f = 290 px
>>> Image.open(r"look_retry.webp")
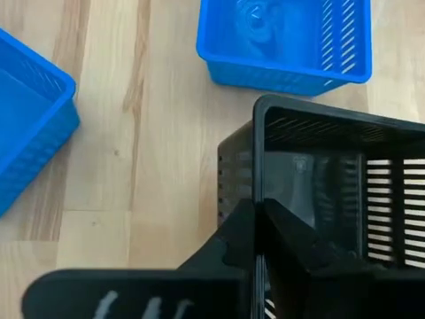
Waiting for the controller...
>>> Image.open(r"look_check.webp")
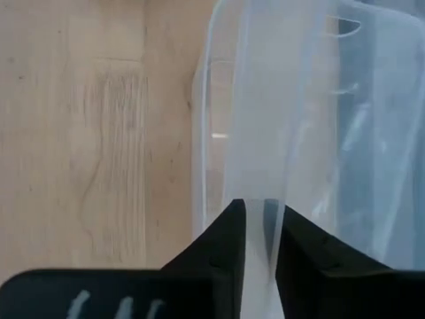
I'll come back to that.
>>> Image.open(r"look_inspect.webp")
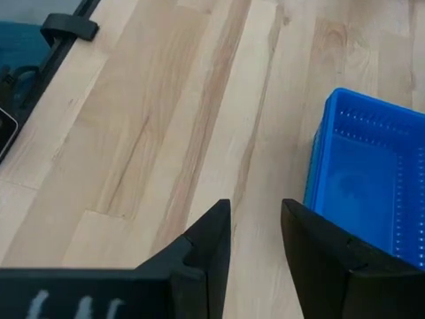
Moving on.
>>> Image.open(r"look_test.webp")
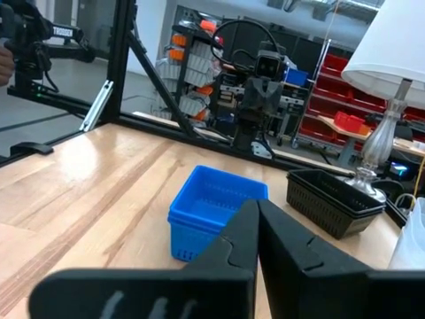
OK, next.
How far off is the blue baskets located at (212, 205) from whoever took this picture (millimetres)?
Around 450 mm
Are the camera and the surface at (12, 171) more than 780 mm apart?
No
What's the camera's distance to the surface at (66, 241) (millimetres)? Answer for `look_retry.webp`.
Around 198 mm
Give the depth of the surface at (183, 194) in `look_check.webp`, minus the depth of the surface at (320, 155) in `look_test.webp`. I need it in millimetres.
-4240 mm
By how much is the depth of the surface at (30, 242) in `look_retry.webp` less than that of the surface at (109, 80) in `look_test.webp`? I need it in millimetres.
534 mm
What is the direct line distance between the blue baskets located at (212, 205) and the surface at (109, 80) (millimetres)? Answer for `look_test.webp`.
Around 465 mm
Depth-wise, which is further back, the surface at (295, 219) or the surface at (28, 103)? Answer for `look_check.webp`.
The surface at (28, 103)
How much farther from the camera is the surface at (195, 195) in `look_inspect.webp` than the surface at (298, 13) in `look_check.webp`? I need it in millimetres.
63 mm
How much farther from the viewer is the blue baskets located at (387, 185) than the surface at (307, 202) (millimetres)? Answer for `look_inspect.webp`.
Around 49 mm
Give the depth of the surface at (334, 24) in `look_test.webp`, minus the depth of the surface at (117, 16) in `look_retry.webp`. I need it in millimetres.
3932 mm
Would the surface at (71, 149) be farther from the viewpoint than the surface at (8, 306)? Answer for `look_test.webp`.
Yes
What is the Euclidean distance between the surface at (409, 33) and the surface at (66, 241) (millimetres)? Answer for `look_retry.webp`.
Around 334 mm
